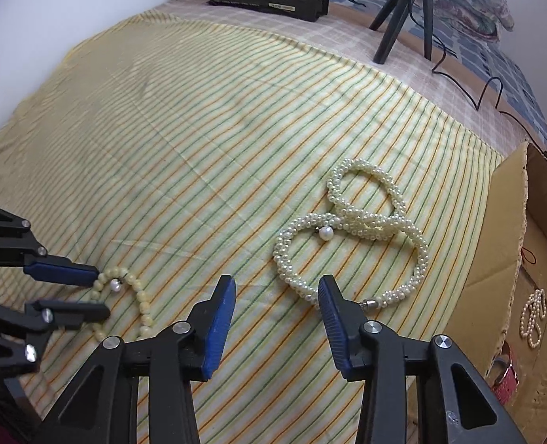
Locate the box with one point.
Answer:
[515,208]

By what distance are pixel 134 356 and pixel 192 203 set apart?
4.28 inches

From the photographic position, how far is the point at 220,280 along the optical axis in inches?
4.45

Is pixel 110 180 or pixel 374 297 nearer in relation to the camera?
pixel 374 297

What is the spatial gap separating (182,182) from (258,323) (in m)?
0.106

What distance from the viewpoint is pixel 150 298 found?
5.14 inches

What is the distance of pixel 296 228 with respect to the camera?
148 millimetres

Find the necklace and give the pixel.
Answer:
(353, 229)

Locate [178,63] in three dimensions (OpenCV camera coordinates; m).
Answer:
(-0.110, -0.182, 0.221)

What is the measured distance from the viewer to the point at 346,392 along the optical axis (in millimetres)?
112

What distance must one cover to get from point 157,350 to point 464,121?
0.349m

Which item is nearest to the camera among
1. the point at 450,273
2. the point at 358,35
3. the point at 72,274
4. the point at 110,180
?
the point at 72,274

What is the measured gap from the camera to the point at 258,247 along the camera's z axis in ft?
0.476

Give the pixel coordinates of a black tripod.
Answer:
[402,3]

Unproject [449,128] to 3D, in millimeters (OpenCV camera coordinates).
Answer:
(192, -101, 199)

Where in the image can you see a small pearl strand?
[533,318]

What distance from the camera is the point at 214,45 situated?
0.774ft

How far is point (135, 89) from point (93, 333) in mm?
235

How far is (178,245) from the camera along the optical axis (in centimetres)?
14.4

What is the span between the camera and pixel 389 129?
188mm

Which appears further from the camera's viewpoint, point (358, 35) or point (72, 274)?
point (358, 35)
